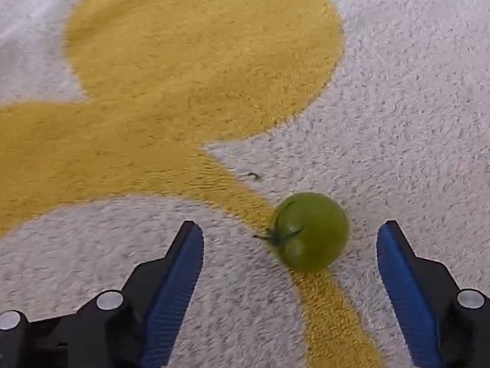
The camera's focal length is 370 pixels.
the green tomato real width = 0.028 m
estimated depth of the green tomato = 0.120 m
the towel depth value = 0.192 m
